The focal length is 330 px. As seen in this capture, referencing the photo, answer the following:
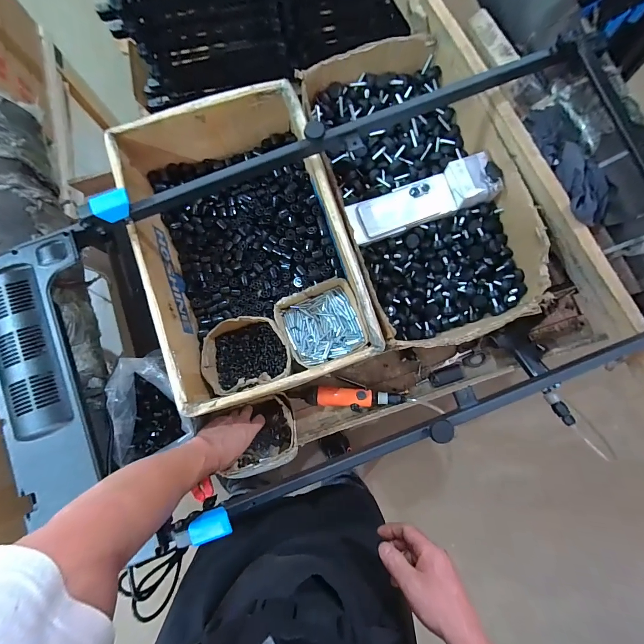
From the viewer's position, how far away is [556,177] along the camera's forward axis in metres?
0.567

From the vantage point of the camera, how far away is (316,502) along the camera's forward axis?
2.903 feet

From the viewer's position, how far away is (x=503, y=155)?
0.608 m

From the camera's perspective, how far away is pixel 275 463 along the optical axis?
1.995 ft

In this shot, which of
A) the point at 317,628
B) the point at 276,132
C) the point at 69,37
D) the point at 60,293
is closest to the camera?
the point at 317,628

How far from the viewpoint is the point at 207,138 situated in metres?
0.648

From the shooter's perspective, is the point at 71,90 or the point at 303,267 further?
the point at 71,90

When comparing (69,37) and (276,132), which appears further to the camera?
(69,37)

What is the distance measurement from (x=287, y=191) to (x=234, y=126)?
155 millimetres

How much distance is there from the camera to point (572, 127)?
56.9cm

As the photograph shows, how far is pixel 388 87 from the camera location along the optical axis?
0.698 metres

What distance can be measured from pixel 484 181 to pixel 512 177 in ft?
0.152

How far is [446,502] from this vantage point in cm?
141.2

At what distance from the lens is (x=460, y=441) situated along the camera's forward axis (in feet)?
4.622

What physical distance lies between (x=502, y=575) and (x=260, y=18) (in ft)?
8.508

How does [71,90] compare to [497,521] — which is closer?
[71,90]

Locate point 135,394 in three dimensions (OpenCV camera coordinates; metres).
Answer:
(-0.325, 0.126, 0.566)

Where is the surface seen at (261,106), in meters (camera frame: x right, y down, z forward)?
(-0.113, -0.403, 0.609)

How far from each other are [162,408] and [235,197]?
462 millimetres

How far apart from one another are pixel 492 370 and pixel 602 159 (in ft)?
1.419

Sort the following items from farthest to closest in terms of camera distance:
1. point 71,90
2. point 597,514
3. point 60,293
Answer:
point 597,514 > point 71,90 > point 60,293

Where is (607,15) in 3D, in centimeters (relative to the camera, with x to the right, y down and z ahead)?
(52.8, -56.6, 60.2)

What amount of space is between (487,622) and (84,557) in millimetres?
1971
